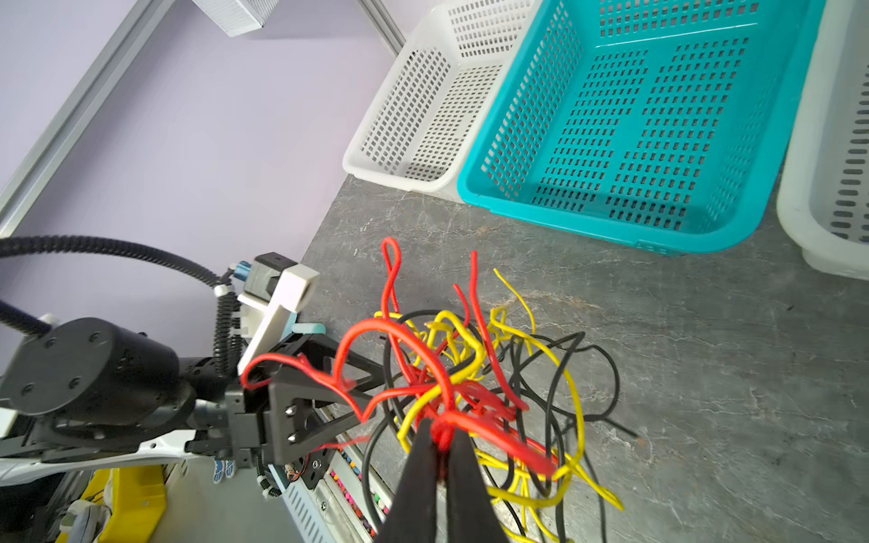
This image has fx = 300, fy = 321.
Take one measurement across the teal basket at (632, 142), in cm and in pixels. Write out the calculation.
True size ≈ 27.1 cm
Opposite edges: (508, 71), (788, 137)
Size in pixels = √((788 - 508)² + (137 - 71)²) = 288 px
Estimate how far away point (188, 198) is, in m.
0.573
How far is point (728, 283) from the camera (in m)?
0.281
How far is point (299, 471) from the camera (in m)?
0.462
